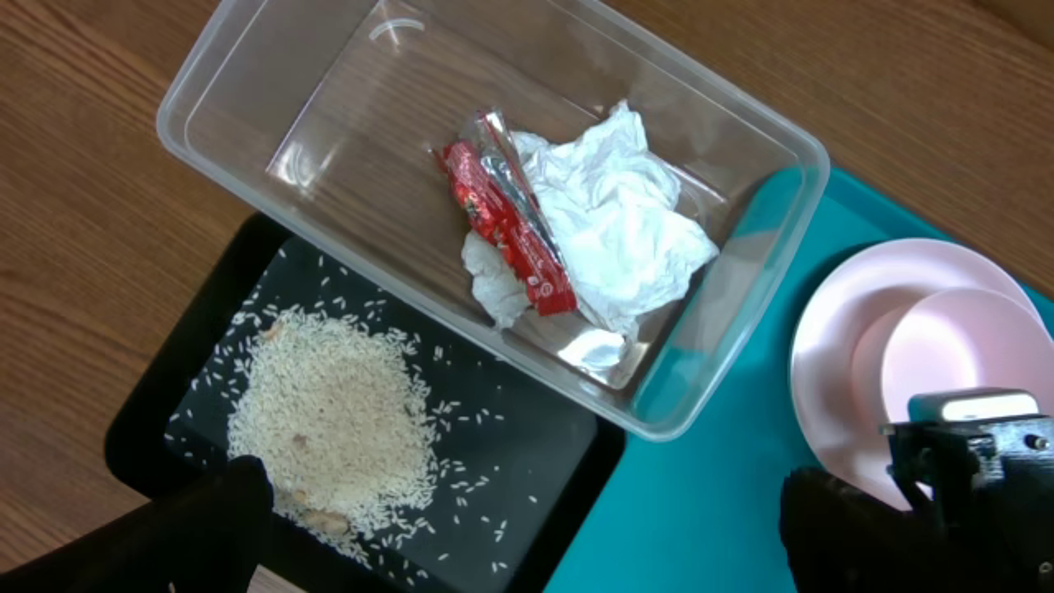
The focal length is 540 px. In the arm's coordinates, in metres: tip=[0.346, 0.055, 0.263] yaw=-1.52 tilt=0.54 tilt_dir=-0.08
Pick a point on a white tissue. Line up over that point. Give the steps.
White tissue: pixel (634, 247)
Where the gripper would land: (497, 378)
Gap right in the picture: about 0.087 m
Gap up in the picture: about 0.086 m
Picture right, in the arm's axes = (cos(yaw), sin(yaw)) = (cos(-1.52), sin(-1.52)) = (0.051, -0.999)
Picture up, in the arm's axes = (-sin(yaw), cos(yaw)) = (0.999, 0.051)
Move = gap right * picture right + gap up * picture up = 0.087 * (0.051, -0.999) + 0.086 * (0.999, 0.051) = (0.090, -0.083) m
Goal = tip + move = (0.346, 0.055) + (0.090, -0.083) = (0.436, -0.028) m
Length of the move = sqrt(0.090^2 + (-0.083)^2) = 0.122 m
Lined up already (within 0.02 m)? 0.122 >= 0.02, so no
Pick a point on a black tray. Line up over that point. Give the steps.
Black tray: pixel (554, 447)
Where the gripper would land: (497, 378)
Gap right in the picture: about 0.039 m
Gap up in the picture: about -0.046 m
Picture right, in the arm's axes = (cos(yaw), sin(yaw)) = (cos(-1.52), sin(-1.52)) = (0.051, -0.999)
Picture up, in the arm's axes = (-sin(yaw), cos(yaw)) = (0.999, 0.051)
Move = gap right * picture right + gap up * picture up = 0.039 * (0.051, -0.999) + (-0.046) * (0.999, 0.051) = (-0.044, -0.041) m
Goal = tip + move = (0.346, 0.055) + (-0.044, -0.041) = (0.302, 0.014) m
Length of the move = sqrt((-0.044)^2 + (-0.041)^2) = 0.060 m
Lined up already (within 0.02 m)? 0.060 >= 0.02, so no
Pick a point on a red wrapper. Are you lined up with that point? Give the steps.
Red wrapper: pixel (478, 158)
Where the gripper would land: (497, 378)
Gap right in the picture: about -0.014 m
Gap up in the picture: about 0.134 m
Picture right, in the arm's axes = (cos(yaw), sin(yaw)) = (cos(-1.52), sin(-1.52)) = (0.051, -0.999)
Picture up, in the arm's axes = (-sin(yaw), cos(yaw)) = (0.999, 0.051)
Move = gap right * picture right + gap up * picture up = -0.014 * (0.051, -0.999) + 0.134 * (0.999, 0.051) = (0.133, 0.021) m
Goal = tip + move = (0.346, 0.055) + (0.133, 0.021) = (0.479, 0.076) m
Length of the move = sqrt(0.133^2 + 0.021^2) = 0.135 m
Lined up (within 0.02 m)? 0.135 >= 0.02, so no
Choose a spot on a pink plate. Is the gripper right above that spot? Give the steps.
Pink plate: pixel (909, 269)
Where the gripper would land: (497, 378)
Gap right in the picture: about 0.289 m
Gap up in the picture: about 0.077 m
Picture right, in the arm's axes = (cos(yaw), sin(yaw)) = (cos(-1.52), sin(-1.52)) = (0.051, -0.999)
Picture up, in the arm's axes = (-sin(yaw), cos(yaw)) = (0.999, 0.051)
Move = gap right * picture right + gap up * picture up = 0.289 * (0.051, -0.999) + 0.077 * (0.999, 0.051) = (0.092, -0.285) m
Goal = tip + move = (0.346, 0.055) + (0.092, -0.285) = (0.438, -0.230) m
Length of the move = sqrt(0.092^2 + (-0.285)^2) = 0.299 m
Lined up (within 0.02 m)? 0.299 >= 0.02, so no
